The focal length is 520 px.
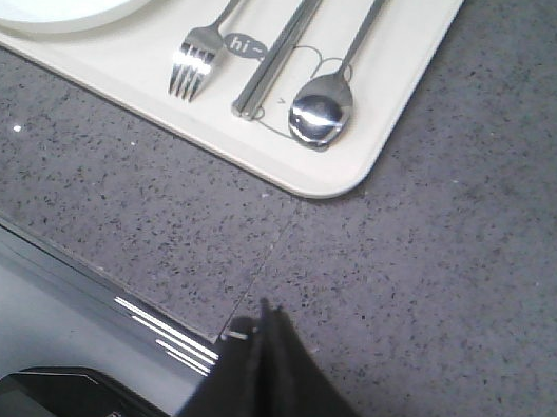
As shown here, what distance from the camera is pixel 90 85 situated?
324 millimetres

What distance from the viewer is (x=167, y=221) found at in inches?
11.66

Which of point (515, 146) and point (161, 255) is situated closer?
point (161, 255)

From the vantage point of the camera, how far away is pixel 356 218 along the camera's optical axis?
302mm

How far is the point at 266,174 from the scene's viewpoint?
0.297 metres

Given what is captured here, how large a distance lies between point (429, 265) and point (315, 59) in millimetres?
154

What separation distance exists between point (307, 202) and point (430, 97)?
111mm

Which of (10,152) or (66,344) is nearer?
(10,152)

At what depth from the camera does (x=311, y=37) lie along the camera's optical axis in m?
0.356

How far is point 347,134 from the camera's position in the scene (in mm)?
324

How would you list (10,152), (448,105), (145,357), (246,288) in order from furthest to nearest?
(145,357) → (448,105) → (10,152) → (246,288)

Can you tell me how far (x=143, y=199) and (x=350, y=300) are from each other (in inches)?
5.18

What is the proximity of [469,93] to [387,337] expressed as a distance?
170 mm

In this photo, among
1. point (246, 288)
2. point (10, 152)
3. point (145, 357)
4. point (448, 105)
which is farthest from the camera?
point (145, 357)

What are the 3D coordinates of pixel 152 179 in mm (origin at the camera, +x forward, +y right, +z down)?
(307, -75, -17)

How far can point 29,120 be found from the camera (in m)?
0.321

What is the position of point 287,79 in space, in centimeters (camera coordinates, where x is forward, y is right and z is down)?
(34.0, 0.6, -8.4)

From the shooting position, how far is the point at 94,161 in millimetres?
311

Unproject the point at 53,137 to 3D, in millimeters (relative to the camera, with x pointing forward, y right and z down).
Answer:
(317, -139, -44)

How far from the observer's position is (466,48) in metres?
0.358

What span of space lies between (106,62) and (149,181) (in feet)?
0.310

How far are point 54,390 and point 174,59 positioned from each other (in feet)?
2.721

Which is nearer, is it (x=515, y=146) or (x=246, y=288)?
(x=246, y=288)
